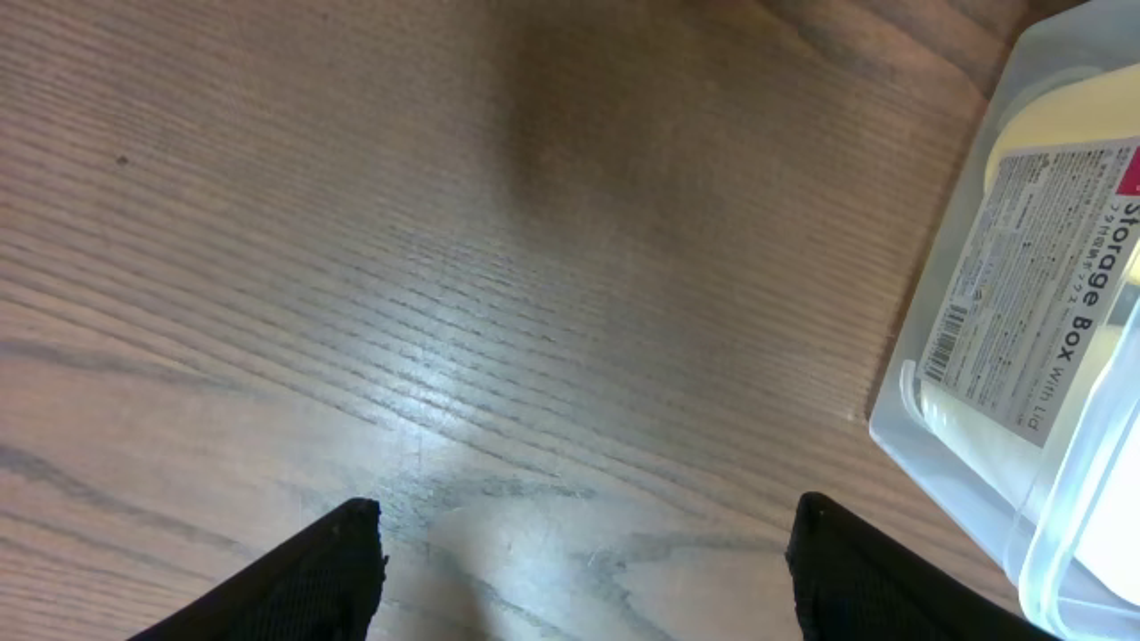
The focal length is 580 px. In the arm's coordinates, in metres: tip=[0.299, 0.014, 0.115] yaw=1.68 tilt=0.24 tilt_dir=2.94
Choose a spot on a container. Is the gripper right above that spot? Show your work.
Container: at (1030, 531)
Where the gripper would land: (547, 339)
Offset right in the picture ≈ 0.125 m
Offset up in the picture ≈ -0.032 m
Picture right, in the arm's axes = (cos(yaw), sin(yaw)) = (cos(1.68), sin(1.68)) = (-0.109, 0.994)
Picture up, in the arm's axes = (-sin(yaw), cos(yaw)) = (-0.994, -0.109)
Move = offset right * picture right + offset up * picture up = 0.125 * (-0.109, 0.994) + (-0.032) * (-0.994, -0.109) = (0.018, 0.128) m
Goal = tip + move = (0.299, 0.014) + (0.018, 0.128) = (0.317, 0.142) m
Length of the move = sqrt(0.018^2 + 0.128^2) = 0.129 m
Lined up (within 0.02 m)? 0.129 >= 0.02, so no
